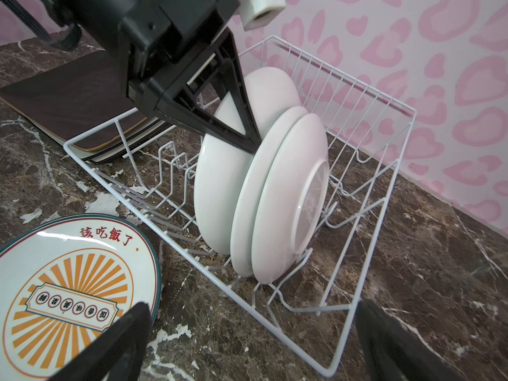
Is the outermost plate near <217, 197> less than 4 cm from the gripper's fingertips? Yes or no?

no

